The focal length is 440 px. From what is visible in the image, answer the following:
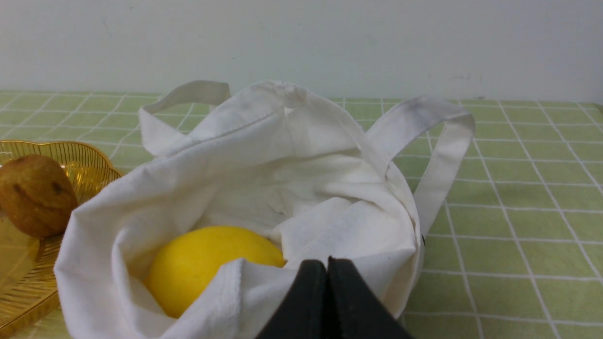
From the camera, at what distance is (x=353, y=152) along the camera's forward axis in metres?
0.337

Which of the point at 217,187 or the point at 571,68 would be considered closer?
the point at 217,187

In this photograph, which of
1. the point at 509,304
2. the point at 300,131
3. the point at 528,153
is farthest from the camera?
the point at 528,153

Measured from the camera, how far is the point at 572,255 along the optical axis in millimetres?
358

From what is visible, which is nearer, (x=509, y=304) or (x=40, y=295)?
(x=509, y=304)

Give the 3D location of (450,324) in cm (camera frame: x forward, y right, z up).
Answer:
(29.4, 9.9, -10.4)

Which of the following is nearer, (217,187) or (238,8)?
(217,187)

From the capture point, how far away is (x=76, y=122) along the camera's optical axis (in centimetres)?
52.7

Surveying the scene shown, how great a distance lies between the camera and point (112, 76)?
61.2cm

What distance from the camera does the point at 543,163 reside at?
0.469 m

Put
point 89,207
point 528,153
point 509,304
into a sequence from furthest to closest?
point 528,153, point 89,207, point 509,304

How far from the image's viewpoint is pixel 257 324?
0.681 ft

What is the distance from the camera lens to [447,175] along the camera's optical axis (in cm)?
34.4

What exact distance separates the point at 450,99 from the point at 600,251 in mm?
296

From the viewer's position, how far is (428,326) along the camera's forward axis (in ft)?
0.975

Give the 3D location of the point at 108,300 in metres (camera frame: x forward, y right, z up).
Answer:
(0.223, -0.097, -0.066)

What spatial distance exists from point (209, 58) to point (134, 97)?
113 millimetres

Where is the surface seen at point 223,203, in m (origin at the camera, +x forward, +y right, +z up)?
(0.311, -0.055, -0.024)

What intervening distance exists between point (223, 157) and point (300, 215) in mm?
78

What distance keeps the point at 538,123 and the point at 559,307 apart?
0.295 meters

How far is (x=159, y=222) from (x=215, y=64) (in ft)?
1.189

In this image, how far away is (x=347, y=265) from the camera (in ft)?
0.309

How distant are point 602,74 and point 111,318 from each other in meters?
0.626
